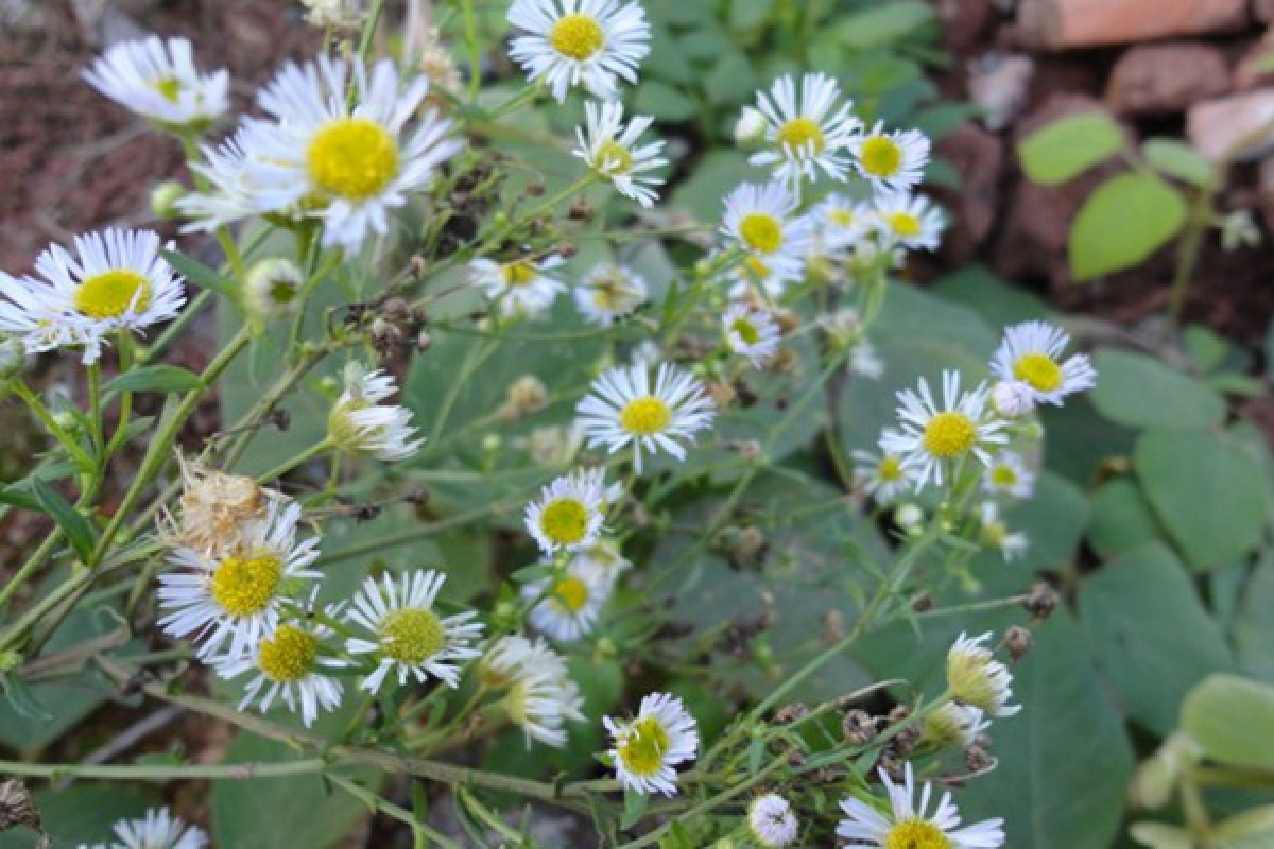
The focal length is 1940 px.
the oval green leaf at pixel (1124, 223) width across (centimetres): 1.3
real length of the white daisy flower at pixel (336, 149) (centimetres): 2.2
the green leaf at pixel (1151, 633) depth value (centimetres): 25.9
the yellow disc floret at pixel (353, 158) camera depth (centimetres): 15.6
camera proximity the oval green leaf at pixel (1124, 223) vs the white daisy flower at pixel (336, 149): white daisy flower
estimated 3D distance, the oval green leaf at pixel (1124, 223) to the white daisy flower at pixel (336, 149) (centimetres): 18.1
